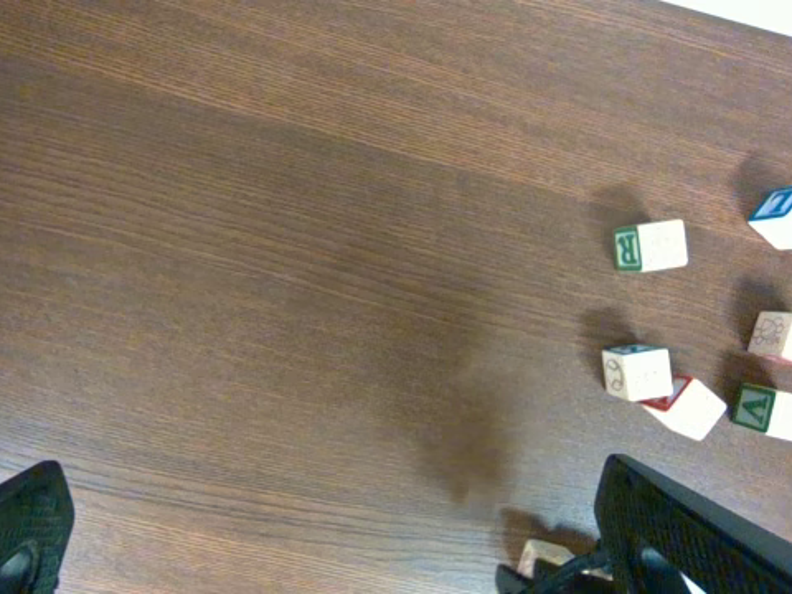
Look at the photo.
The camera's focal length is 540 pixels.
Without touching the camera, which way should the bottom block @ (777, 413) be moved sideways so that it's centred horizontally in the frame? left
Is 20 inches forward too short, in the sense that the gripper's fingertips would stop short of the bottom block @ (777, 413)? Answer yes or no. No
